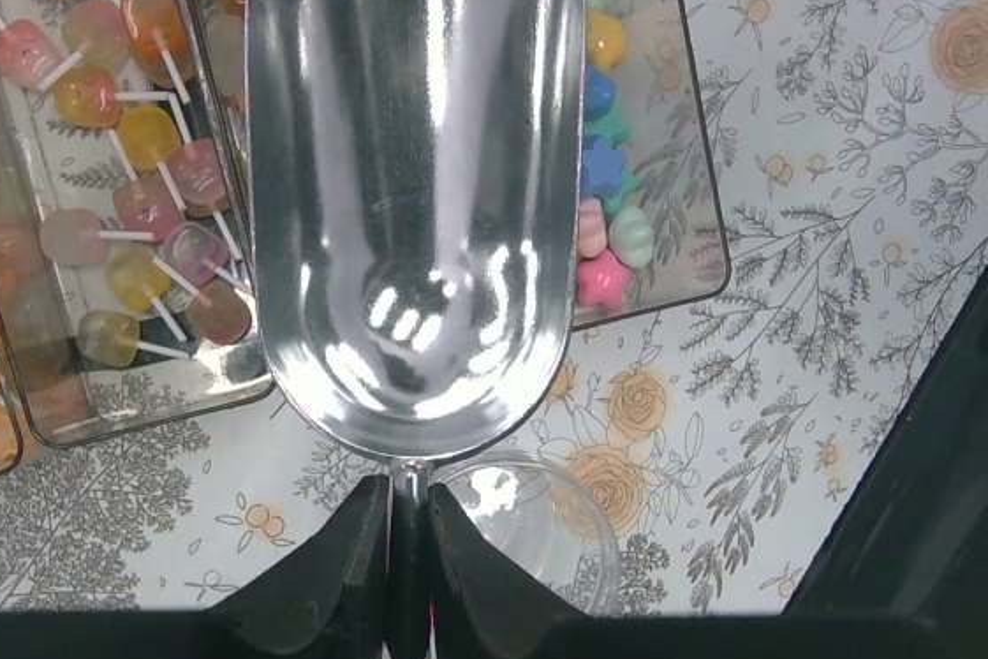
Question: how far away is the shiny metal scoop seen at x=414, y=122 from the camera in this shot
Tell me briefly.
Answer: Roughly 12.6cm from the viewpoint.

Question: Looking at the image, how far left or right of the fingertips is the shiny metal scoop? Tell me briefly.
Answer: Roughly 0.2cm to the right.

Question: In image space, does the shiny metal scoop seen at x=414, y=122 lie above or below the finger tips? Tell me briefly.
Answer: In the photo, the shiny metal scoop seen at x=414, y=122 is above the finger tips.

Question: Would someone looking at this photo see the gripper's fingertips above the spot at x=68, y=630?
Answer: Yes.

